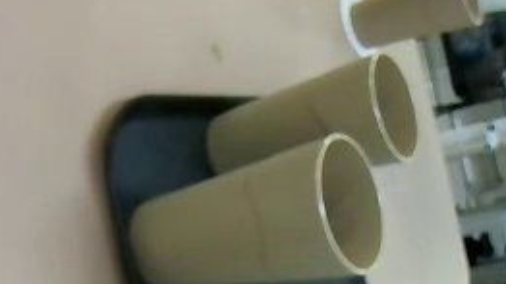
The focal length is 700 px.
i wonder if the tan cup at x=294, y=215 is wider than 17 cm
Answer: No
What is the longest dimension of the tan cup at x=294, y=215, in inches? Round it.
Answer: 7 in
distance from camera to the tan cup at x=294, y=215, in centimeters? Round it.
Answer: 39 cm
